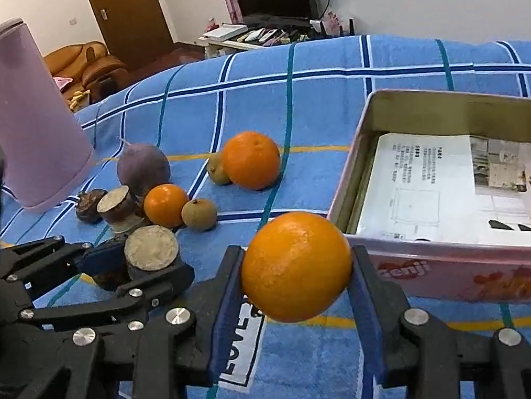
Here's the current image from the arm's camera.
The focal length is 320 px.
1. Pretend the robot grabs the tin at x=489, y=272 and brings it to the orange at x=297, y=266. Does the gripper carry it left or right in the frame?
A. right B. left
B
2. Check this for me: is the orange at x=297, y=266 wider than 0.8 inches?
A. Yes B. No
A
